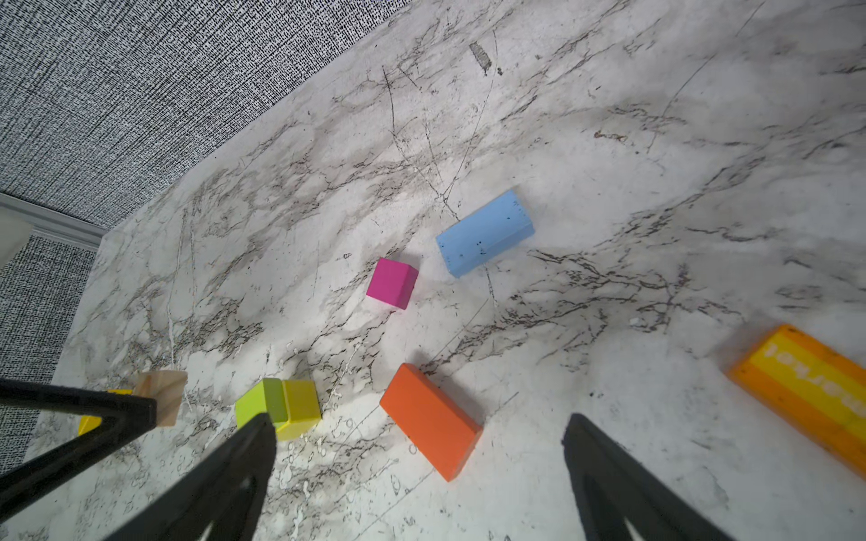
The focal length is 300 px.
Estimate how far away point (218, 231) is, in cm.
40.2
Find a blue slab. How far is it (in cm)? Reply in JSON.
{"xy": [497, 226], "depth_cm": 19.5}
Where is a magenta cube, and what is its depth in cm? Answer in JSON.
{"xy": [392, 284], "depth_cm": 22.1}
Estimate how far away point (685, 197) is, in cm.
16.3
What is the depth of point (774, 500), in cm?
11.8
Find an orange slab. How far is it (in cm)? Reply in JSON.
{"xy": [437, 425], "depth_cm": 17.3}
